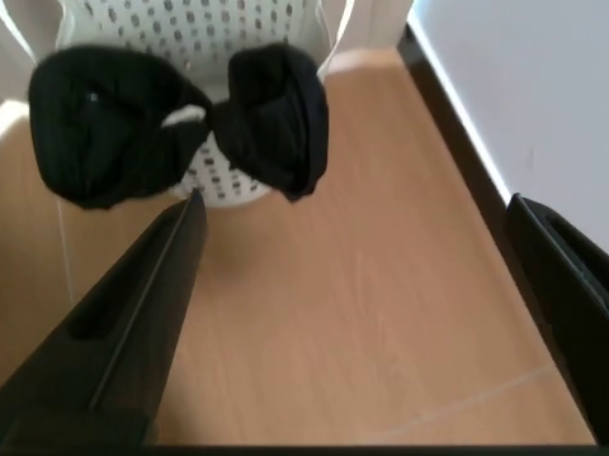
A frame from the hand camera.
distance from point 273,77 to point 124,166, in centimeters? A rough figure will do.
22 centimeters

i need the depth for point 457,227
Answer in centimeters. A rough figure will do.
86 centimeters

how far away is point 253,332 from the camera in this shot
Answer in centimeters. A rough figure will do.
76 centimeters

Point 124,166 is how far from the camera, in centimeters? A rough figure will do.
53 centimeters

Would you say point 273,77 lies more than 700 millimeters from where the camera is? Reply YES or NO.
NO

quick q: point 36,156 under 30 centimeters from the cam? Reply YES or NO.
NO

